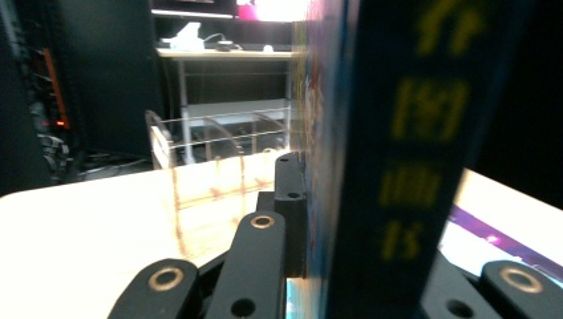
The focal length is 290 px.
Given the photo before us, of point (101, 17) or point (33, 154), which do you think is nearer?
point (33, 154)

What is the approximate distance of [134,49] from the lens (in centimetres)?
144.7

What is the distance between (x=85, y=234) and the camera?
1.196 feet

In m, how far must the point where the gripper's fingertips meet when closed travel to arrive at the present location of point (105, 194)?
0.442

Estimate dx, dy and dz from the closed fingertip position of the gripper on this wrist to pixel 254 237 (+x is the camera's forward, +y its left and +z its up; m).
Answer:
(-0.043, 0.016, -0.011)

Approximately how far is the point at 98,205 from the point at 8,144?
1.123 m

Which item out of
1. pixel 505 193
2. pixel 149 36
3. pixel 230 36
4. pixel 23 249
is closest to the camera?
pixel 23 249

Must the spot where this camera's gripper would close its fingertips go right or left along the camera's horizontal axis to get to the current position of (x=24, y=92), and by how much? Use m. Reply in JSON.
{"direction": "left", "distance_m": 1.031}

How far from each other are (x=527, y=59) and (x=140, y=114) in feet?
5.966

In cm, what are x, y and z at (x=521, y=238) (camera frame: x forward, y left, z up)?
(40.4, -33.8, -11.1)

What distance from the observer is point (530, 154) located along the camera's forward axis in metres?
1.143

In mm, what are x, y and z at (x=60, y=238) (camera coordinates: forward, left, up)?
(355, 276, -97)

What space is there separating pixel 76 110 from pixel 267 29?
130.9cm

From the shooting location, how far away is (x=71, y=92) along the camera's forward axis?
1.637 m

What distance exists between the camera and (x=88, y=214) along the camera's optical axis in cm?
40.1

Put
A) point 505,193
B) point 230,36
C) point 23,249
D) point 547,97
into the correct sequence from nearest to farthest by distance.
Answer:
point 23,249 → point 505,193 → point 547,97 → point 230,36

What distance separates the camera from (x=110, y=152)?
5.828 feet

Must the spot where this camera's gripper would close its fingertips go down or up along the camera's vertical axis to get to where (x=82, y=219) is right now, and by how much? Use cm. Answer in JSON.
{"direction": "down", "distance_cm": 7.4}

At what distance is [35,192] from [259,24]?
1.829m

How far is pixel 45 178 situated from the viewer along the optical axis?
1273 mm

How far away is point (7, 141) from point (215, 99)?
1108 millimetres

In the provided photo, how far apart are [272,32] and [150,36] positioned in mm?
888

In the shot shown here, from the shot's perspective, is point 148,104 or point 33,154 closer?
point 33,154

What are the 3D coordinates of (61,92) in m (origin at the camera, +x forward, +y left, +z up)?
(1.606, 1.240, 0.382)

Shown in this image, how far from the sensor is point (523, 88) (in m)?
1.132

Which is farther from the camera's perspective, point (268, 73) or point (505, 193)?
point (268, 73)

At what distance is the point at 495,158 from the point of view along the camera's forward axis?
1247 millimetres
